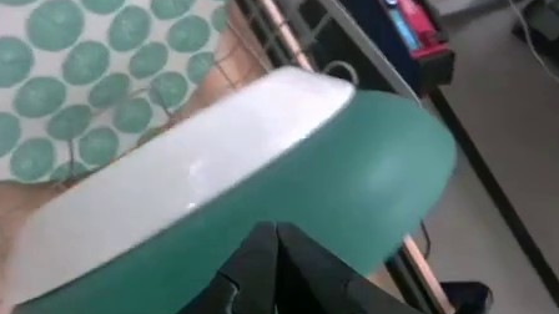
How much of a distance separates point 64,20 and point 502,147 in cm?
181.4

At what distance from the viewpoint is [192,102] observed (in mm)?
371

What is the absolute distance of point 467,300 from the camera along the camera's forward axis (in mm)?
381

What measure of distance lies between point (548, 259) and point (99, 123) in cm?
177.3

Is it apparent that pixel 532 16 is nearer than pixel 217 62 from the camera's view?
No

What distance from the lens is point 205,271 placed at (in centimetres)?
12.8

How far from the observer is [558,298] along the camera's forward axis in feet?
5.044

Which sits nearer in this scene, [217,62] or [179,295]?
[179,295]

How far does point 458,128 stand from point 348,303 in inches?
69.58

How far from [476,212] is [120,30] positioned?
1.571 metres

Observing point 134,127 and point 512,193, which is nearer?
point 134,127

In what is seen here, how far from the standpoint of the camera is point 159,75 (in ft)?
1.026

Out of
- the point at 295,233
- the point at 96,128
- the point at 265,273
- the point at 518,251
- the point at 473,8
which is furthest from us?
the point at 473,8

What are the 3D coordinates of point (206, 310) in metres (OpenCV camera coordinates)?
(-0.011, 0.023, 0.060)

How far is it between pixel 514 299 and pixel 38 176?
1.639 m

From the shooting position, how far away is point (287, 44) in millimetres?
418

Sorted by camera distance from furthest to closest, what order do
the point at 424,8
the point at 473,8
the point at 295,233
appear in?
1. the point at 473,8
2. the point at 424,8
3. the point at 295,233

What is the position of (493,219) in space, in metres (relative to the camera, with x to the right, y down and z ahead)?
(0.799, 0.238, 1.573)

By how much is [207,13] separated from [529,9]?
2.174 metres

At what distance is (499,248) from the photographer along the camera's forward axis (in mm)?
1536

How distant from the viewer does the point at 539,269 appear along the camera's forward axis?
155.8cm

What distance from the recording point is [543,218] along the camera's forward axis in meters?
1.654

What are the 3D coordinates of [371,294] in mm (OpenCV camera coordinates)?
(15, 23, 67)
